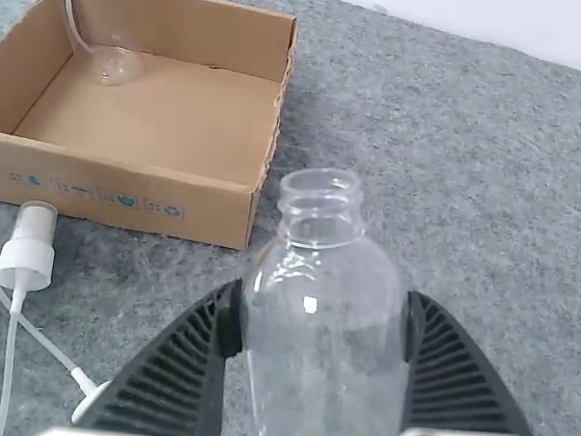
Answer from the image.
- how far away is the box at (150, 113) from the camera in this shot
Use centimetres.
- 36.5 cm
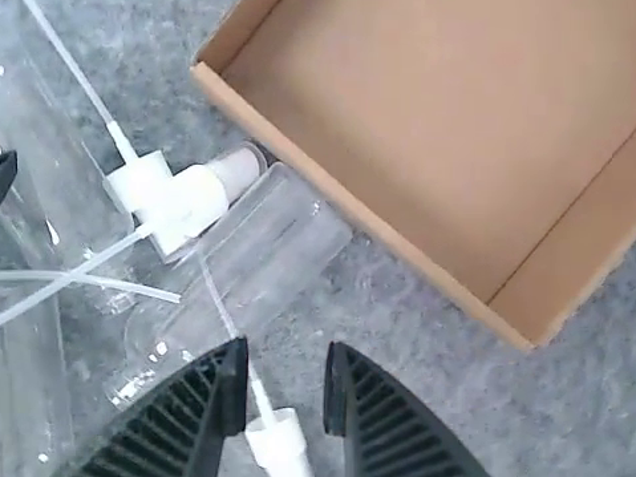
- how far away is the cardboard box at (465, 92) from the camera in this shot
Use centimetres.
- 26.1 cm
